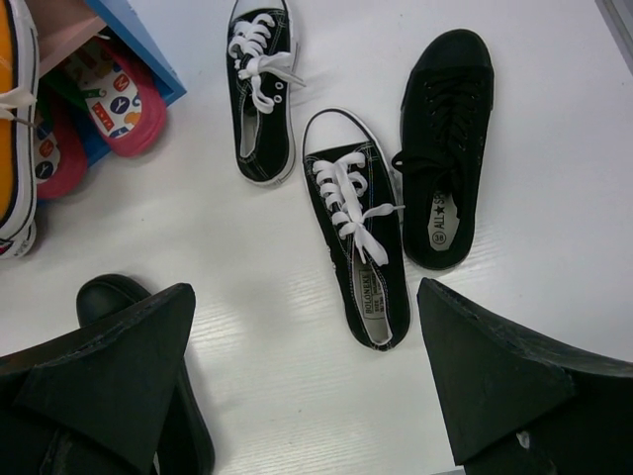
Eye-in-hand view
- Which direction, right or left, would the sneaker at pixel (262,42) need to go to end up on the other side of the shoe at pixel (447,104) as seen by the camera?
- Right
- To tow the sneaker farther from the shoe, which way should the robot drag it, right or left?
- Left
